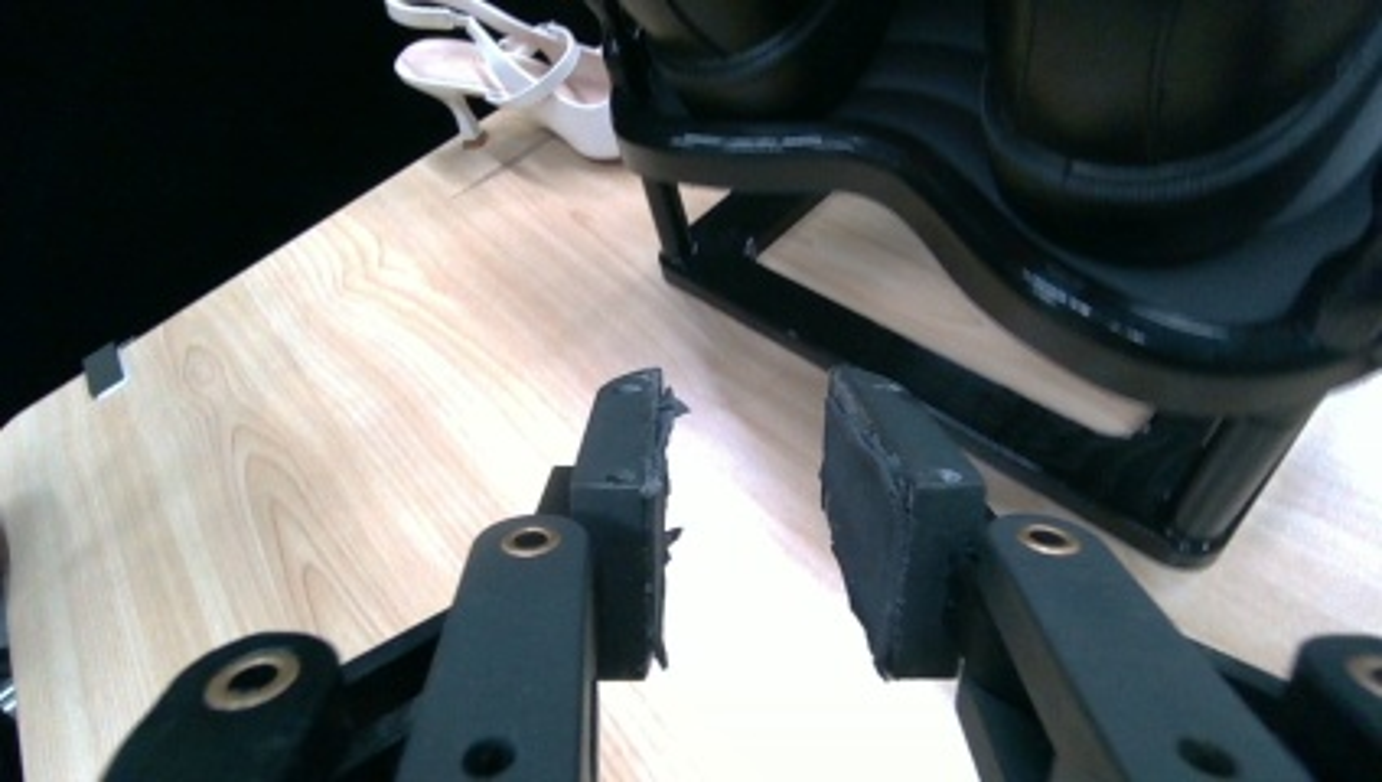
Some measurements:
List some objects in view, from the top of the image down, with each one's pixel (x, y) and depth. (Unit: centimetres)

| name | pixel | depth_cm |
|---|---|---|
| black leather shoe | [780, 60] | 22.7 |
| white high-heeled sandal | [542, 73] | 48.0 |
| black leather shoe | [1135, 128] | 15.6 |

